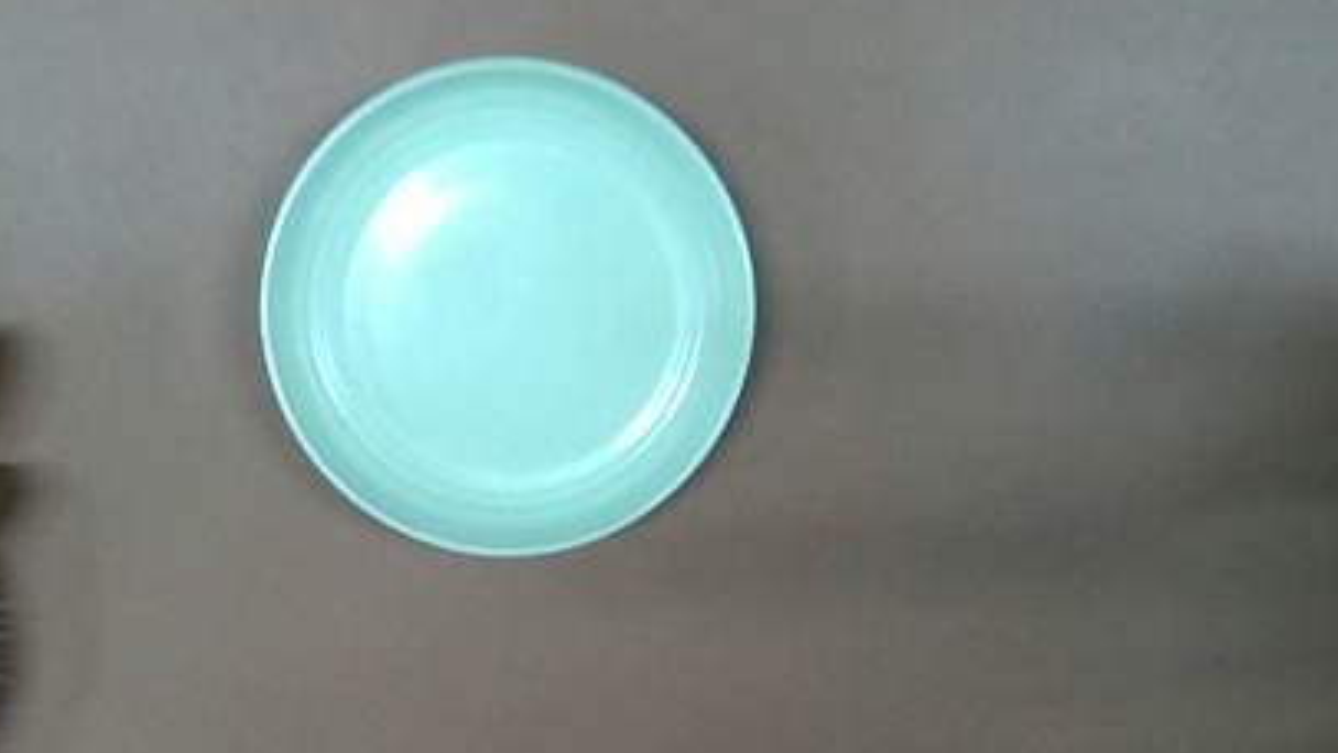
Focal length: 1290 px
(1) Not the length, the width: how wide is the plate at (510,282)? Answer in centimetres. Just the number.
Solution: 19.8
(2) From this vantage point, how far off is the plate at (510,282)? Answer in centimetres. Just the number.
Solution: 52.8
